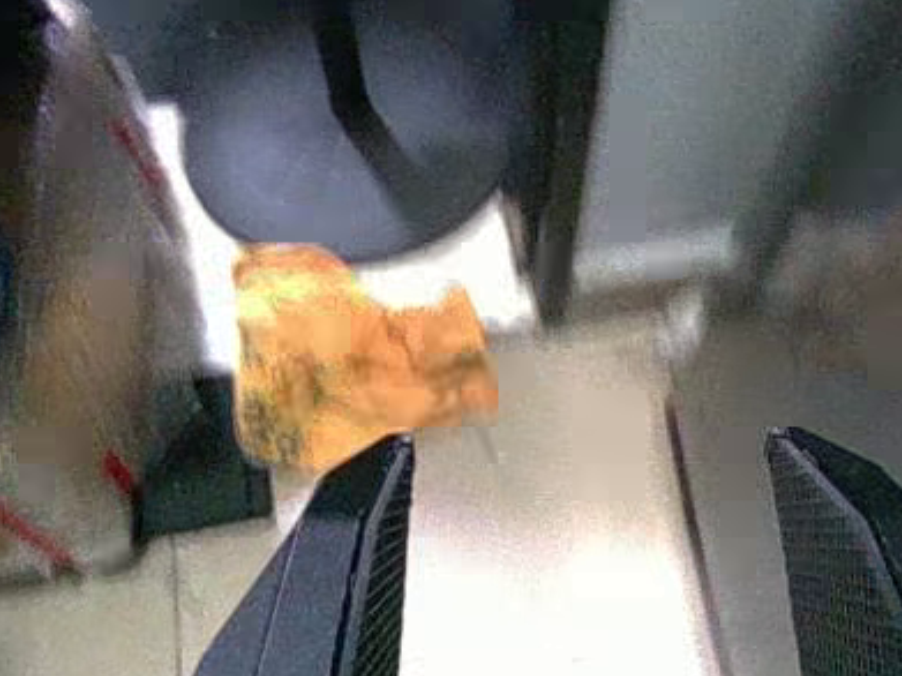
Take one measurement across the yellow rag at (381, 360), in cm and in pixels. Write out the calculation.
Real span: about 21.7 cm
Edge pixels: (233, 363), (486, 358)
Span in pixels = sqrt((486 - 233)^2 + (363 - 358)^2) = 253 px
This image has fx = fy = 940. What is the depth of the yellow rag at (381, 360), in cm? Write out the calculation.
Distance from the camera = focal length * real span / span in pixels = 940 * 21.7 / 253 = 80.6 cm
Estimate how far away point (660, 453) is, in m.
0.81
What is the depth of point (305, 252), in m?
0.84
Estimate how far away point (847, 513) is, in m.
0.09
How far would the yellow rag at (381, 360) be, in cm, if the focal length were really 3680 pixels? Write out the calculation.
Distance from the camera = focal length * real span / span in pixels = 3680 * 21.7 / 253 = 315.6 cm
